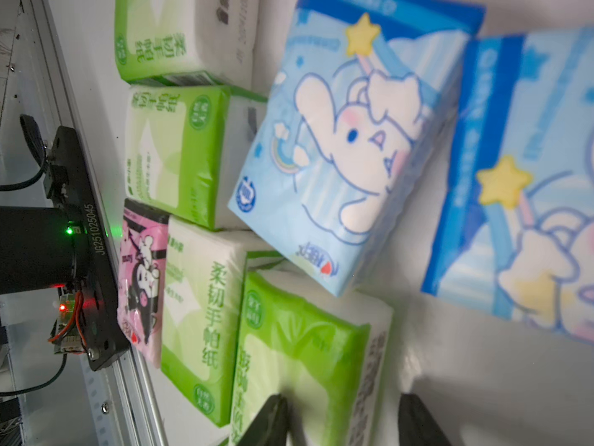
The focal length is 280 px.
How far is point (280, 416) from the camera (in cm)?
8.6
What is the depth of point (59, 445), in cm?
35.6
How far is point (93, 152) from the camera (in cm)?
23.4
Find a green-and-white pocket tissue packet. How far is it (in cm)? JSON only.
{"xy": [209, 259], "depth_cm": 10.9}
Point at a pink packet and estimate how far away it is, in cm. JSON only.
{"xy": [142, 250], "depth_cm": 13.8}
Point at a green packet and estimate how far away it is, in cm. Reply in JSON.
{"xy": [190, 133], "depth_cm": 11.0}
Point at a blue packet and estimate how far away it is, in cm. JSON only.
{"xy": [586, 242], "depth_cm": 4.8}
